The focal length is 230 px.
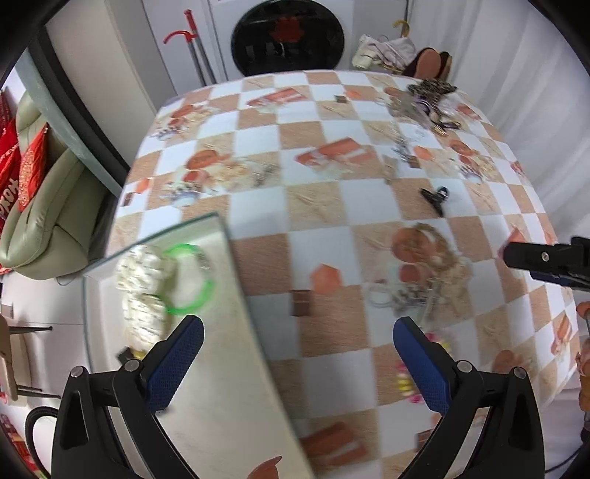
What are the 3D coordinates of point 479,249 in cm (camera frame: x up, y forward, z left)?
(0.3, 22.5, -23.6)

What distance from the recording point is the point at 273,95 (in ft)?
1.13

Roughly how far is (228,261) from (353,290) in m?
0.13

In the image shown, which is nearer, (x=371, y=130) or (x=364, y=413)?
(x=364, y=413)

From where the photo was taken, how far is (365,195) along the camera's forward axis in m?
0.26

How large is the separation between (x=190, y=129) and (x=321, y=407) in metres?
0.44

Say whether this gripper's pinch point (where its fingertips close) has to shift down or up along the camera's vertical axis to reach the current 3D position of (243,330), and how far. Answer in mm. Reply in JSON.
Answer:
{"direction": "down", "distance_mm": 40}

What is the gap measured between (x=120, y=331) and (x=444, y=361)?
30.3cm

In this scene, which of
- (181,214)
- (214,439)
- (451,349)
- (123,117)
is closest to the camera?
(214,439)

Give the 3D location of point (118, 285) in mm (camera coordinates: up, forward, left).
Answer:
(-35, 181, 186)

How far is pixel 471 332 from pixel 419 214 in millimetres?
155

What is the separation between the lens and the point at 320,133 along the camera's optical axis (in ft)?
0.99

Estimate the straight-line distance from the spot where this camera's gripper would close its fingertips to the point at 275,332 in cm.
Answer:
8.7

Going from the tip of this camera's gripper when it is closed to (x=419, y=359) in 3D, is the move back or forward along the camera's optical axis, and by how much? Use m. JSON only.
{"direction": "back", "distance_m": 0.052}

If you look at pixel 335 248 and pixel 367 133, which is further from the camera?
pixel 367 133

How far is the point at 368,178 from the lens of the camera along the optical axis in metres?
0.27

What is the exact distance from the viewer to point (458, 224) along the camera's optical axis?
0.784 ft

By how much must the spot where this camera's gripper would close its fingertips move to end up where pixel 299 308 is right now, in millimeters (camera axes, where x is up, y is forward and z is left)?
(-19, 81, -3)

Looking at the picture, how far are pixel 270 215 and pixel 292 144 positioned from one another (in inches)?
4.73

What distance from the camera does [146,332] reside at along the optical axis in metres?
0.17

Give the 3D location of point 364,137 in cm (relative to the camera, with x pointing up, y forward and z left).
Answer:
(16.9, 29.7, -10.0)

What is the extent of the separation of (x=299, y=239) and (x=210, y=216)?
0.10 metres

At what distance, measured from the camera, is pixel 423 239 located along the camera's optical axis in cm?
23.3

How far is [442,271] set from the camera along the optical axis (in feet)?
0.71

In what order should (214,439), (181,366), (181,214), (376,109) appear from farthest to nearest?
1. (376,109)
2. (181,214)
3. (214,439)
4. (181,366)

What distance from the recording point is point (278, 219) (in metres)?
0.25

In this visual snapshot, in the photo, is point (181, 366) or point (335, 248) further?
point (335, 248)
